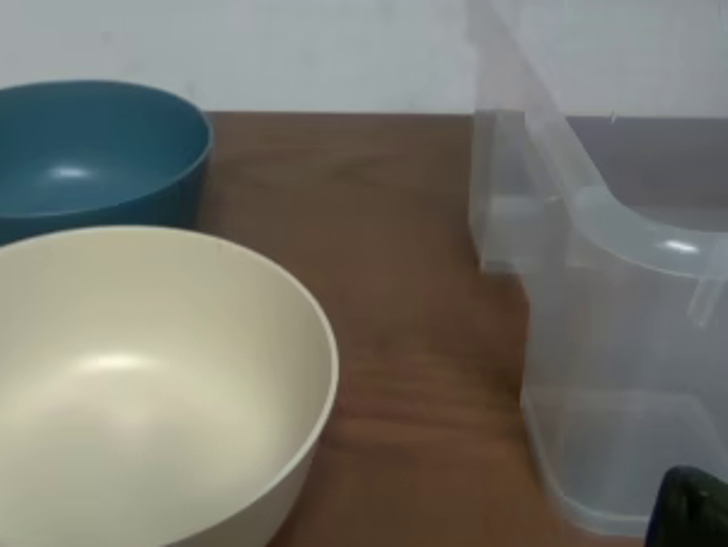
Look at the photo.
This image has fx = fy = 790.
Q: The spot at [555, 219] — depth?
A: 25.3 cm.
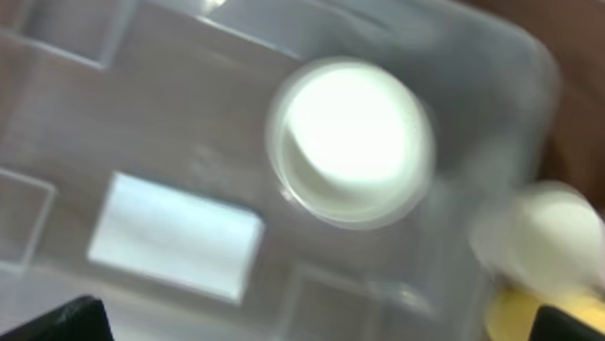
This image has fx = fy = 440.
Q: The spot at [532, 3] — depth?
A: 42.3 cm.
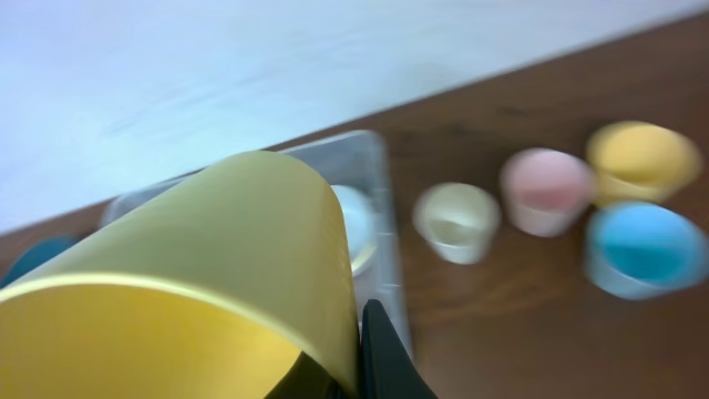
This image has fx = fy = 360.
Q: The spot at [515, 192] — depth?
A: 39.2 cm.
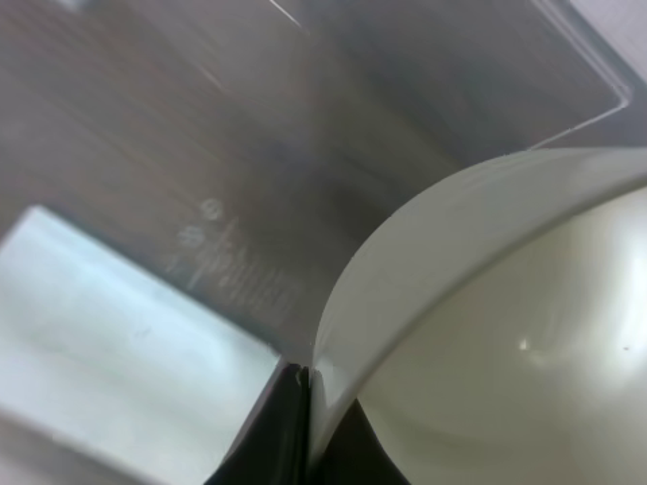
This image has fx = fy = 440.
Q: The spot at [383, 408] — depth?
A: 13.2 cm.
